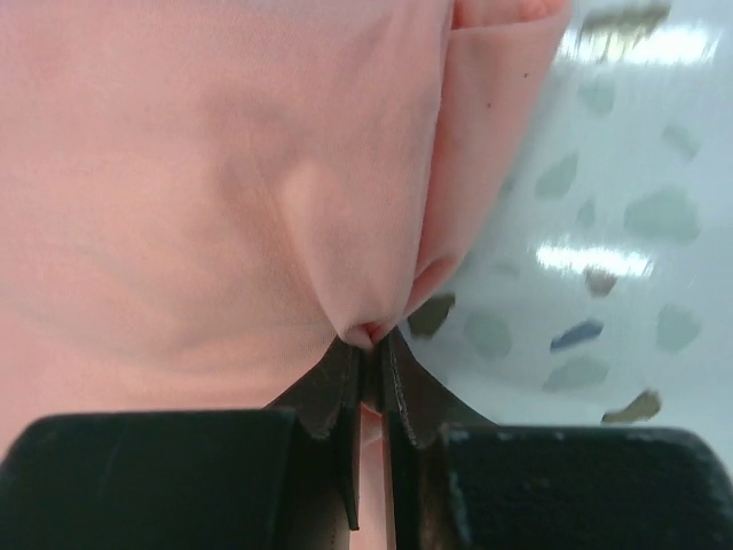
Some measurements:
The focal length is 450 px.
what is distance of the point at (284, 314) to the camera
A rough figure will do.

That's 15 cm.

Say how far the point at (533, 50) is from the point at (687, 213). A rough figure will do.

Around 6 cm.

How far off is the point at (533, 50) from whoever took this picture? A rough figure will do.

Depth: 11 cm.

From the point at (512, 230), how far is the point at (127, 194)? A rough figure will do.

Straight line: 12 cm.

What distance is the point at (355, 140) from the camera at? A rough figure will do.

It's 12 cm away.

